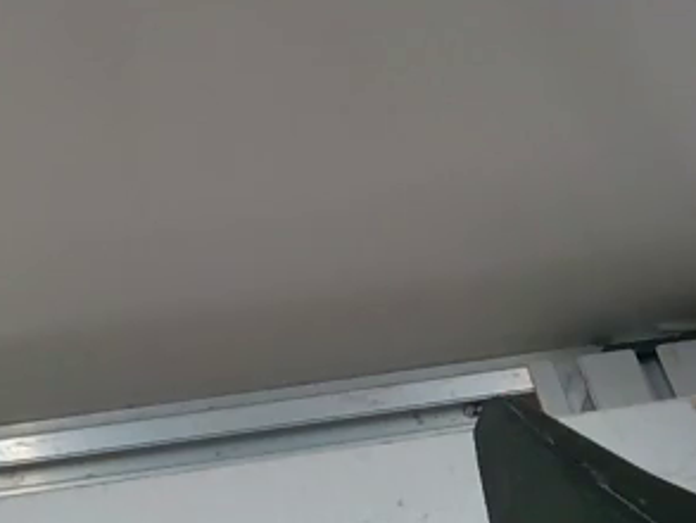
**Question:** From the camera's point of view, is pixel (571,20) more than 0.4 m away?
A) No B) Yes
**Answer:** A)

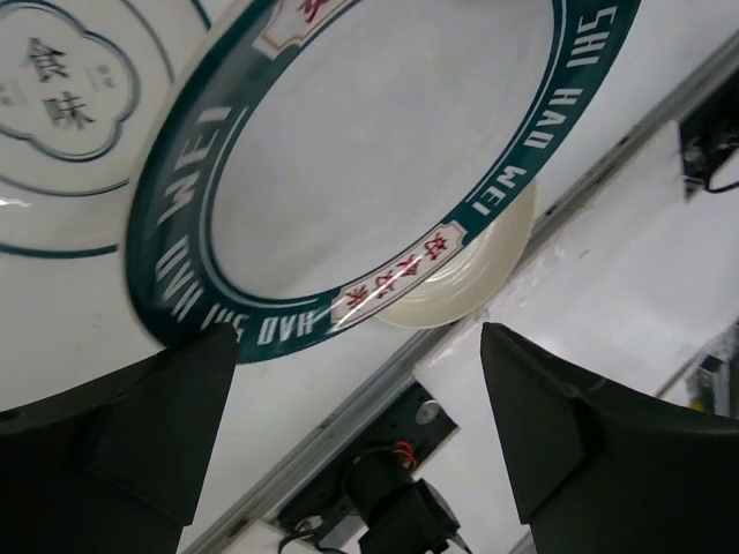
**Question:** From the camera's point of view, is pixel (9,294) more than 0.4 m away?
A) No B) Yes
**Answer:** A)

